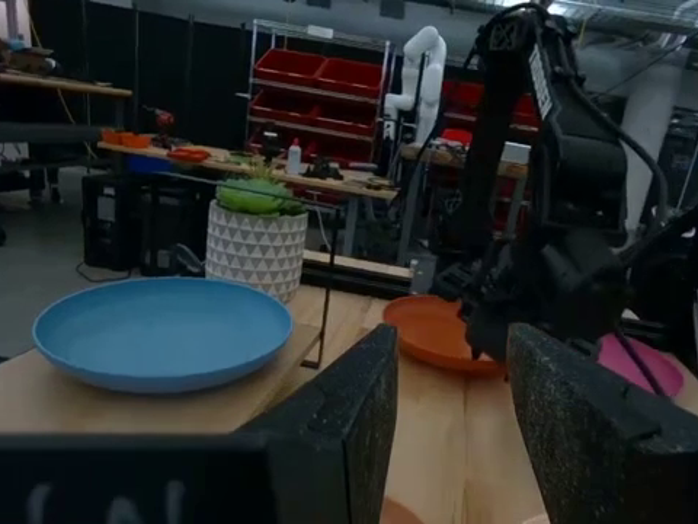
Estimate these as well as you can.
estimated depth of the blue plate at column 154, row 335 = 444 millimetres
the blue plate lateral offset from the jaws = 261 millimetres to the left
